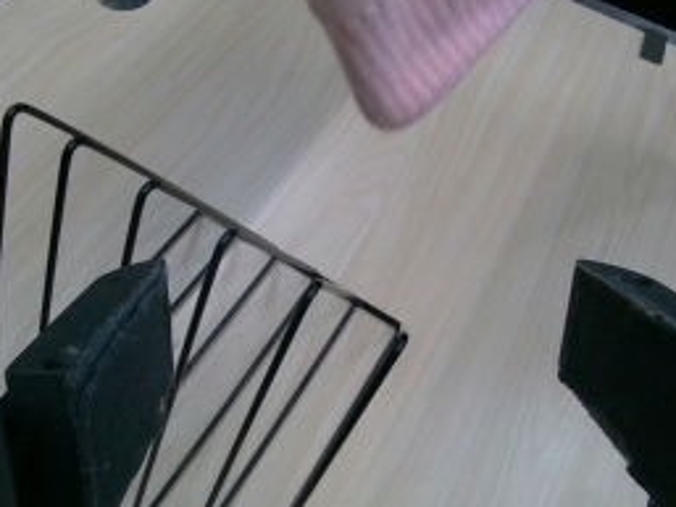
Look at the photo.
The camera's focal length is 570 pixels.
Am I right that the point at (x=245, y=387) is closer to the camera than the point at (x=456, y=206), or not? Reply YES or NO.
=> YES.
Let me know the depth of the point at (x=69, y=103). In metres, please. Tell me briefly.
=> In this image, the depth of the point at (x=69, y=103) is roughly 0.425 meters.
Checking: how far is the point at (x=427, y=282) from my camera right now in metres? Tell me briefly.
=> The point at (x=427, y=282) is at a depth of 0.392 meters.
